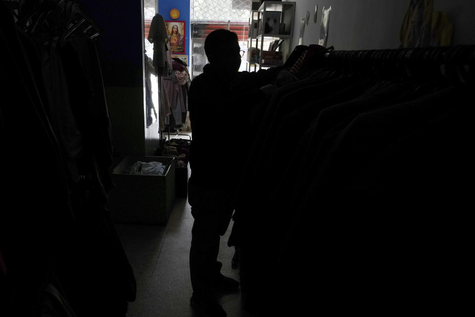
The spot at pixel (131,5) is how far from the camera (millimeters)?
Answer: 3533 mm
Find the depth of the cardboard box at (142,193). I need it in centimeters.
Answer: 353.2 cm
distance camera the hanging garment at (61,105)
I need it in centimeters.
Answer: 216.3 cm
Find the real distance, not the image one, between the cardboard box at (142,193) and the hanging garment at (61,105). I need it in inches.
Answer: 58.3 in
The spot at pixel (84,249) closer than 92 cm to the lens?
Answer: nope
